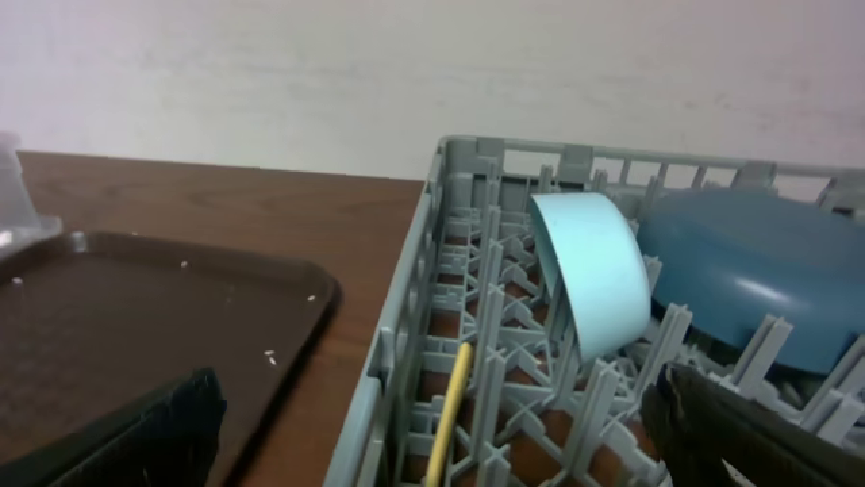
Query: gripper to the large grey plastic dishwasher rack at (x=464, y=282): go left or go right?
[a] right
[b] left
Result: [a] right
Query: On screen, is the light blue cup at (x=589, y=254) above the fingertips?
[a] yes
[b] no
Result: [a] yes
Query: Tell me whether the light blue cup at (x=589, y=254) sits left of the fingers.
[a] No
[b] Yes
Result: [a] No
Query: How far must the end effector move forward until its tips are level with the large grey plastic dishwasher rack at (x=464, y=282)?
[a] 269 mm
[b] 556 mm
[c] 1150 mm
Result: [a] 269 mm
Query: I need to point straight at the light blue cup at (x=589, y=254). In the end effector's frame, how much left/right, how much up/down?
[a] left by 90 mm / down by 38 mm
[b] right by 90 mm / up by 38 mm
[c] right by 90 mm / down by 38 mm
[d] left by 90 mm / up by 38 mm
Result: [c] right by 90 mm / down by 38 mm
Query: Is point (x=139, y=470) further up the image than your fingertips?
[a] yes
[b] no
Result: [b] no
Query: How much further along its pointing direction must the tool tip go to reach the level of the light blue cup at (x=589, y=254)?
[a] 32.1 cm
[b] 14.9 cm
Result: [b] 14.9 cm
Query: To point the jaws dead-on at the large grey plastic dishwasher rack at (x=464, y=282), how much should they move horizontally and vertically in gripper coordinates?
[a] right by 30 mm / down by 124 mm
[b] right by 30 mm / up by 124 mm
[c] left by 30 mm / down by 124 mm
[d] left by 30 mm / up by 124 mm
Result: [a] right by 30 mm / down by 124 mm
